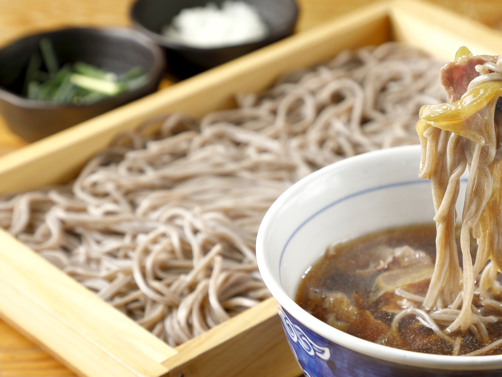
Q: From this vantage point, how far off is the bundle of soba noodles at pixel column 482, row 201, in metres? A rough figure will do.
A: 0.34m
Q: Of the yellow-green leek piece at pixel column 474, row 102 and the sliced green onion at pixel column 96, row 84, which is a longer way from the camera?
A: the sliced green onion
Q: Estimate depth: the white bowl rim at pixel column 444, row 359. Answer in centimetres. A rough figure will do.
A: 29cm
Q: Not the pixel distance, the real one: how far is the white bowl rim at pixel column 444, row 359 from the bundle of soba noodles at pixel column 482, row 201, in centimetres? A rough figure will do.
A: 7cm
